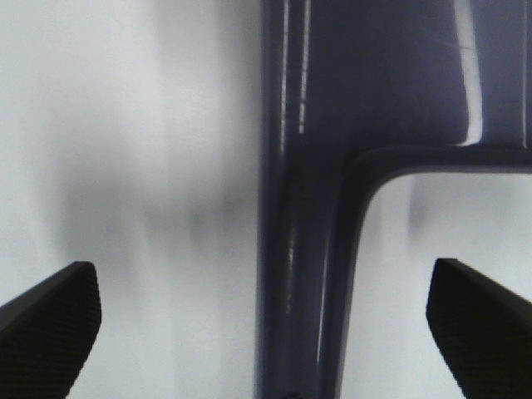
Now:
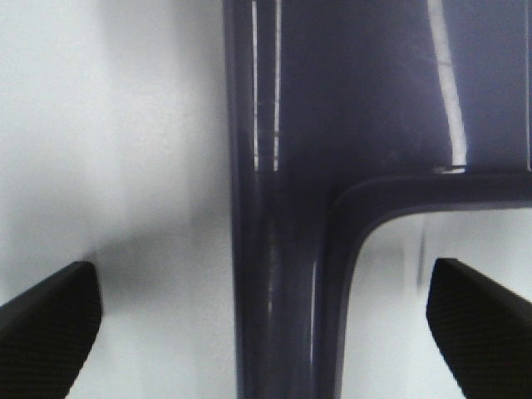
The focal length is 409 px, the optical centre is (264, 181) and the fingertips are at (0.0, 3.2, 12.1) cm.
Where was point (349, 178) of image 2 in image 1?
[363, 145]
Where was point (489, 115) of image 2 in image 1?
[492, 92]
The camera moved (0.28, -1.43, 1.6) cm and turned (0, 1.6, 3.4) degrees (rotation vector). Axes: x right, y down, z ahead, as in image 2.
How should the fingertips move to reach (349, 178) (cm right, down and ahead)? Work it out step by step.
Same point in image 1: (363, 145)
Lens distortion: small
Corrected for the turn = (363, 145) rotated by (0, -1.6, -3.4) degrees = (349, 140)
Disparity in y = 140 - 178 = -38 px
Pixels from centre = 140 - 181 = -41 px
Depth = (focal length * move down - pixels from centre * move ahead) / disparity = (409 * (-1.43) - (-41) * 1.6) / (-38) = (-584.87 - (-65.6)) / (-38) = -519.27 / (-38) = 13.7 cm
Right of the camera = (x - centre x) * depth / focal length = (349 - 264) * 13.7 / 409 = 2.8 cm
Down from the camera = (y - centre y) * depth / focal length = (178 - 181) * 13.7 / 409 = -0.1 cm
Offset = (right, down, depth) - fingertips = (2.8, -0.1, 13.7) - (0.0, 3.2, 12.1) = (2.8, -3.3, 1.6) cm
Is that point where the fingertips would close? no
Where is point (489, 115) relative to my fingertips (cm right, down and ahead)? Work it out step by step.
Same point in image 1: (492, 92)
Lens distortion: small
Corrected for the turn = (492, 92) rotated by (0, -1.6, -3.4) degrees = (472, 80)
Disparity in y = 80 - 115 = -35 px
Pixels from centre = 80 - 181 = -101 px
Depth = (focal length * move down - pixels from centre * move ahead) / disparity = (409 * (-1.43) - (-101) * 1.6) / (-35) = (-584.87 - (-161.6)) / (-35) = -423.27 / (-35) = 12.1 cm
Right of the camera = (x - centre x) * depth / focal length = (489 - 264) * 12.1 / 409 = 6.7 cm
Down from the camera = (y - centre y) * depth / focal length = (115 - 181) * 12.1 / 409 = -2.0 cm
Offset = (right, down, depth) - fingertips = (6.7, -2.0, 12.1) - (0.0, 3.2, 12.1) = (6.7, -5.2, 0.0) cm
Is that point where the fingertips would close? no
